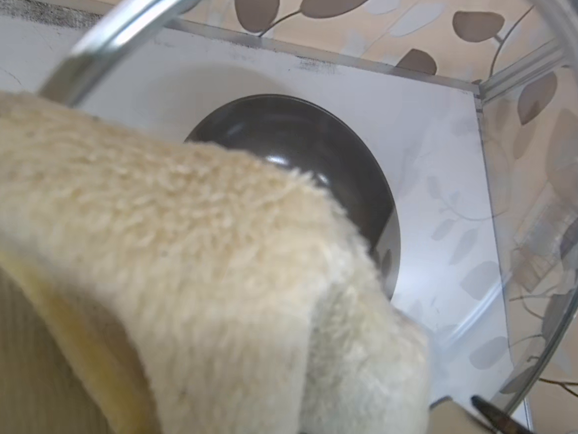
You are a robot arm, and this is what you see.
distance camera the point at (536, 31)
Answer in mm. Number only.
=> 668
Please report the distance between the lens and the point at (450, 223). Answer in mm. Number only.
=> 647
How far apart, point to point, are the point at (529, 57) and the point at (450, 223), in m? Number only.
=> 0.328
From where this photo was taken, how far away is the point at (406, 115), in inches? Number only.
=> 25.7
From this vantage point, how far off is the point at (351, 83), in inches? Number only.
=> 23.9
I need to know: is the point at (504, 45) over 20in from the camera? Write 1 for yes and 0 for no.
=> 1
